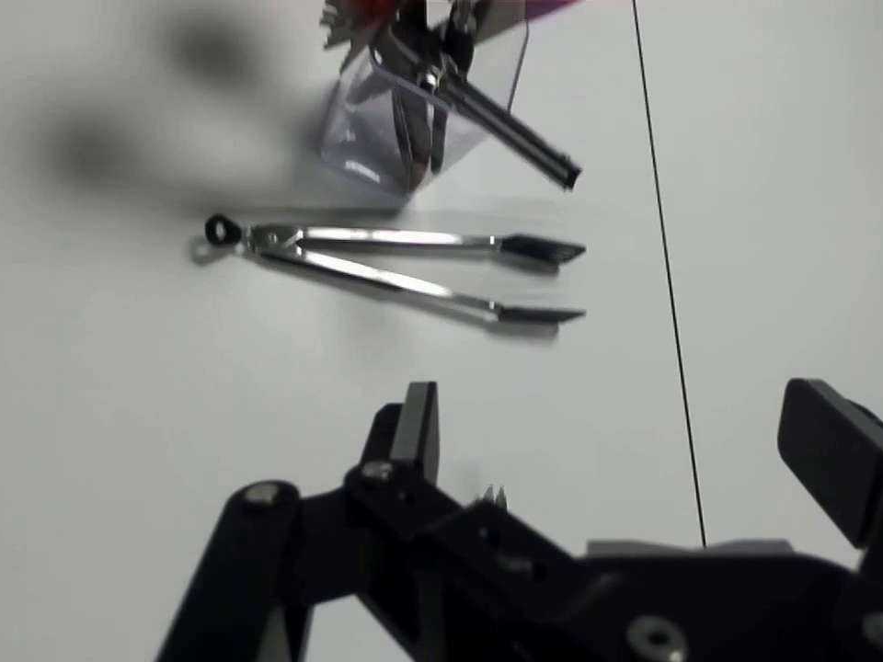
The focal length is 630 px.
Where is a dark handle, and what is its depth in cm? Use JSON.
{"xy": [458, 93], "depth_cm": 40.4}
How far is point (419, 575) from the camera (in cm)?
9.6
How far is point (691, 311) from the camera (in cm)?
74.0
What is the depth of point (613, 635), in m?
0.072
